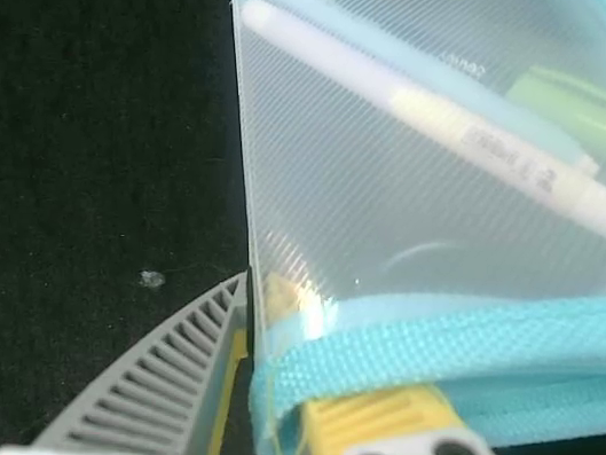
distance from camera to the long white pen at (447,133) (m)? 0.179 meters
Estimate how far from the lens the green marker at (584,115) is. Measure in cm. 18.1 centimeters
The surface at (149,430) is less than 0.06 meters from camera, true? Nope
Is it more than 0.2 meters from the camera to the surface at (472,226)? Nope
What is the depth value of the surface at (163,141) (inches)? 10.5 inches
